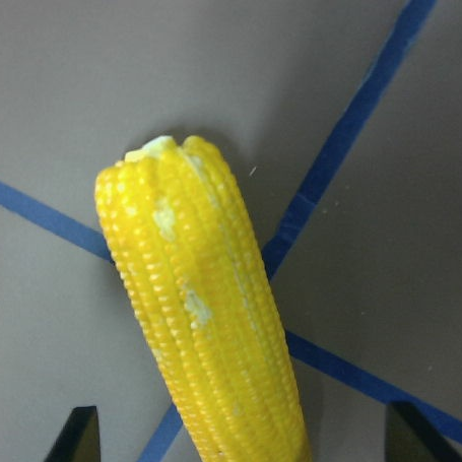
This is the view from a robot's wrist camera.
the corn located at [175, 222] horizontal side vs hand: Left.
the corn height off gripper centerline, wrist view: 0.07 m up.
